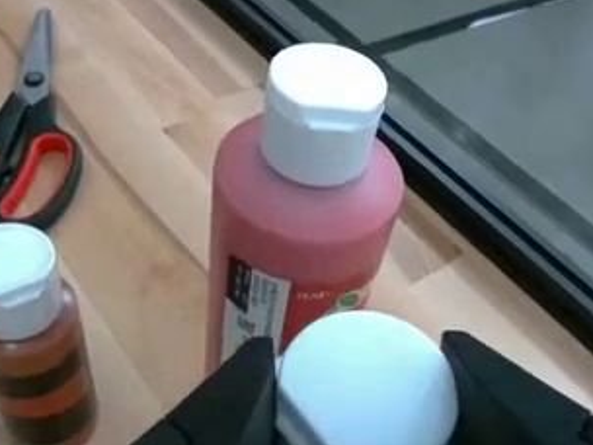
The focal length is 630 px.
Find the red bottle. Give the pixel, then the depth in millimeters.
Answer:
(305, 231), 151 millimeters

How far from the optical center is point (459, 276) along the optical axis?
0.327 metres

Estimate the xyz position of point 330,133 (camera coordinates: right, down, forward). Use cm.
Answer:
(0.8, -1.9, 14.1)

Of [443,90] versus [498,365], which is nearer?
[498,365]

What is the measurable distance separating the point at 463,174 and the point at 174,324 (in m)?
0.179

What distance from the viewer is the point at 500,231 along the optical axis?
12.99 inches

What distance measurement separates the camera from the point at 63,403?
0.699 feet

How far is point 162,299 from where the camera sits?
294 millimetres

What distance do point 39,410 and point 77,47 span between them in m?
0.277

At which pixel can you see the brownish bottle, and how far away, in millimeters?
(24, 334), 183 millimeters

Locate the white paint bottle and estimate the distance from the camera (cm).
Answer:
[363,406], 9.7 cm

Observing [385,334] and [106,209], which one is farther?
[106,209]

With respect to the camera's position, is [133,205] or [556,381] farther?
[133,205]

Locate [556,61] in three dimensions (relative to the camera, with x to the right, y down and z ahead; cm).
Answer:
(90.6, -55.8, 222.4)

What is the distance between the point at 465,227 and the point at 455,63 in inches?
74.81

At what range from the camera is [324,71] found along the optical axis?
0.486 ft

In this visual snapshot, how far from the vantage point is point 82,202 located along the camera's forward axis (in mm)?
328

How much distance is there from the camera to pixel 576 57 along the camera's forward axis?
7.429 feet

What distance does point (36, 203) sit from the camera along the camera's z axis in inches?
12.64
